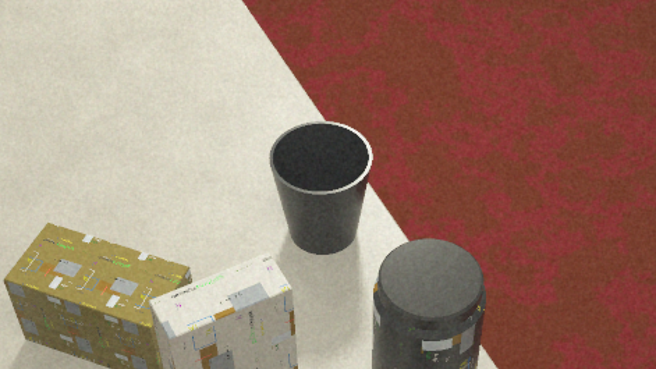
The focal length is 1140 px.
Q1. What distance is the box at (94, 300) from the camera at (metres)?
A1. 0.904

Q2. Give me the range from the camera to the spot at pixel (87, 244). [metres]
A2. 0.944

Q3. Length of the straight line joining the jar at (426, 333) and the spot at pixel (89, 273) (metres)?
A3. 0.286

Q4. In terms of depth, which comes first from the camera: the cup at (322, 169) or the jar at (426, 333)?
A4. jar

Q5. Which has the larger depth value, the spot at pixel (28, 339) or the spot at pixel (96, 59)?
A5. spot at pixel (96, 59)

